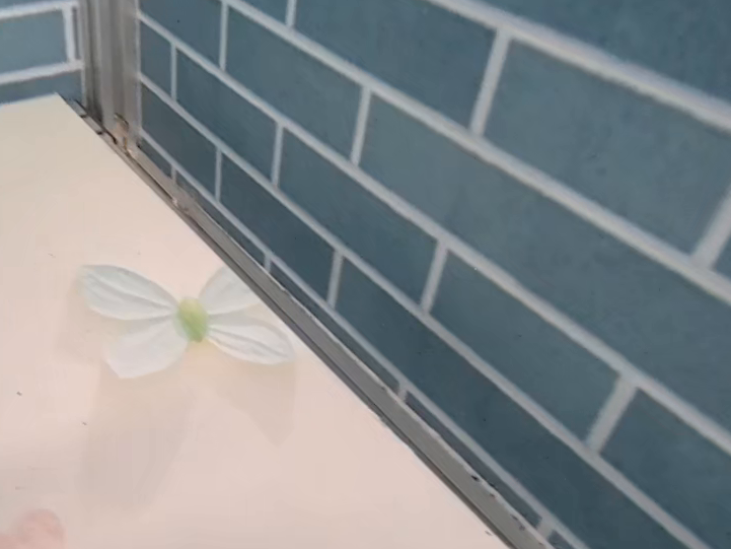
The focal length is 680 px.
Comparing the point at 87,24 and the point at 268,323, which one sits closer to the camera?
the point at 268,323

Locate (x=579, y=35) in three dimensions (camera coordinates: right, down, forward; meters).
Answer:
(0.064, -0.070, 0.263)

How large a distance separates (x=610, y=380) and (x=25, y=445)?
222 millimetres

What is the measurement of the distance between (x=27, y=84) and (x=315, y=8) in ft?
0.861

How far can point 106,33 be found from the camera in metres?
0.488

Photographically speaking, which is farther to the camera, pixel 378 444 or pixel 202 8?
pixel 202 8

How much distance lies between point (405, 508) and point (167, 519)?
0.089 metres

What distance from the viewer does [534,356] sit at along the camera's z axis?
305 millimetres

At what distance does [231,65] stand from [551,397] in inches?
9.99

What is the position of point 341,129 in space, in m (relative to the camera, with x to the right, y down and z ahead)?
(-0.016, -0.065, 0.362)

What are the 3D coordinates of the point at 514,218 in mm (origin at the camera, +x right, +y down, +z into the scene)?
(53, -18, 297)

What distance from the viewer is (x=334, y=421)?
28.9cm

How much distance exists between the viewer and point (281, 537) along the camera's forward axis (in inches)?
9.42

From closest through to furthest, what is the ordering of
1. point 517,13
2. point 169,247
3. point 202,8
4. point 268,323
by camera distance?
1. point 517,13
2. point 268,323
3. point 169,247
4. point 202,8

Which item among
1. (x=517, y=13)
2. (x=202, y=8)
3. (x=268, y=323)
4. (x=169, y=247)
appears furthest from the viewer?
(x=202, y=8)

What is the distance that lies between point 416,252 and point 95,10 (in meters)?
0.304

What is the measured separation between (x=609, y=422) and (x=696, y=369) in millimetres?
39

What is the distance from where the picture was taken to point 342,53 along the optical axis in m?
0.351

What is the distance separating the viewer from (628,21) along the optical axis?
0.831 ft

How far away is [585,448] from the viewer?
29.7 cm

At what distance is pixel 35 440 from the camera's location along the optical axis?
9.61 inches

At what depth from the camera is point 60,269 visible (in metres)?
0.331

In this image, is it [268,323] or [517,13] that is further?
[268,323]
